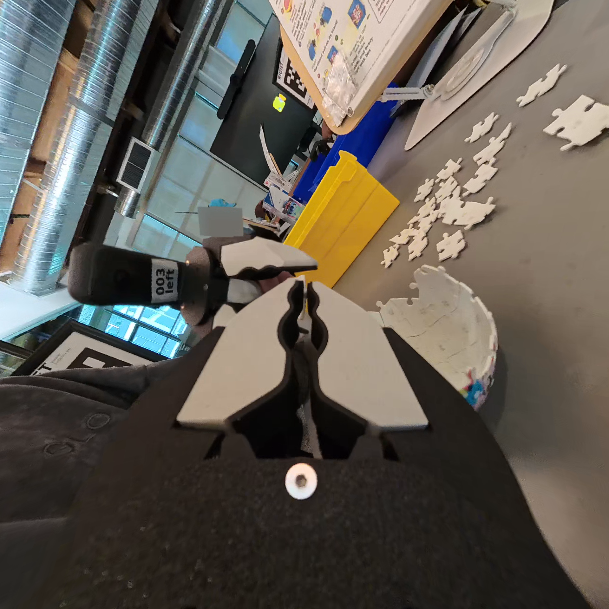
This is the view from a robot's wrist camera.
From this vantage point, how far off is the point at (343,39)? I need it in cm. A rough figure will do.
39
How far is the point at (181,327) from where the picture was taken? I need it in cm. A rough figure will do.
492
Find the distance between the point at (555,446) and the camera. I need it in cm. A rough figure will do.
13
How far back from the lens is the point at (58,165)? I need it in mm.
2579
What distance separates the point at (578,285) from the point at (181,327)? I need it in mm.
5414
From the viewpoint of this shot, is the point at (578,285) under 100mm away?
No
